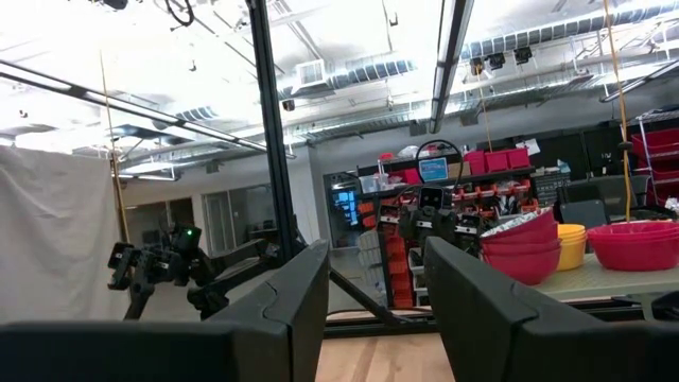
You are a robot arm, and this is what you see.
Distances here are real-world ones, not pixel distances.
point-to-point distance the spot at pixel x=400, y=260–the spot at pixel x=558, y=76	3.1m
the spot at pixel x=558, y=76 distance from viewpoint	4.0m
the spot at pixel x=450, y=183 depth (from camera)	2.1m
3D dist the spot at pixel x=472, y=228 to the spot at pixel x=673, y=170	4.1m
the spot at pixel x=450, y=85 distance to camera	3.9m
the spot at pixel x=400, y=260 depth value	2.6m
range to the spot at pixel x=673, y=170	3.4m
